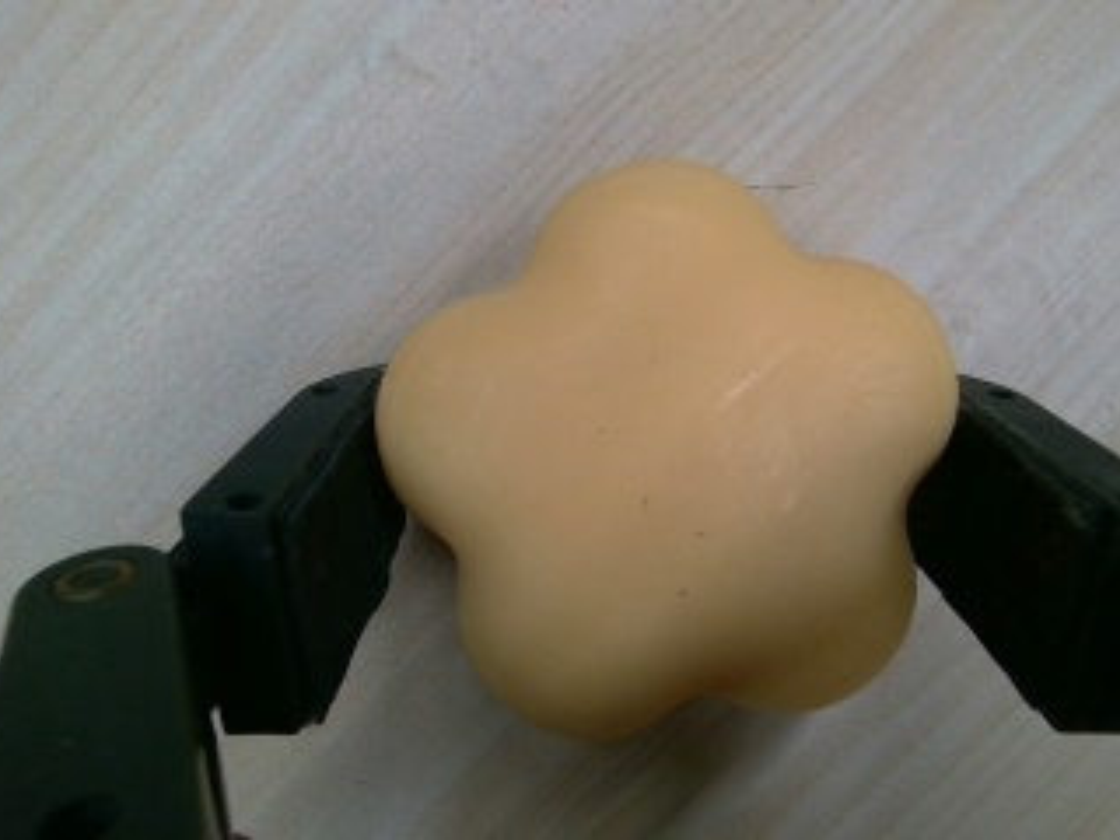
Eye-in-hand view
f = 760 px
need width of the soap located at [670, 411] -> Something like 5.2 centimetres.
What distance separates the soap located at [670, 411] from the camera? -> It's roughly 6.9 centimetres from the lens.
